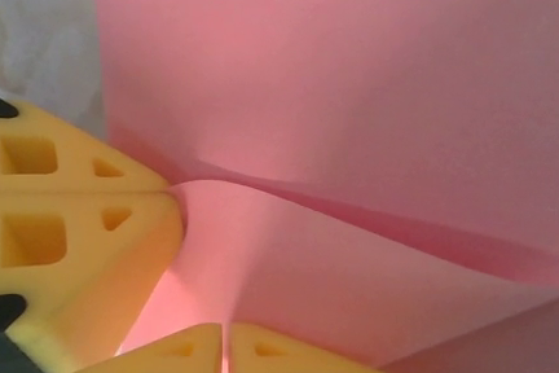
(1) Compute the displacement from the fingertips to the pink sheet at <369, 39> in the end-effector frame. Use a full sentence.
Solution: From the current fingertip position, the pink sheet at <369, 39> is reached by moving 2.1 centimeters right, 5.5 centimeters up and 0.5 centimeters forward.
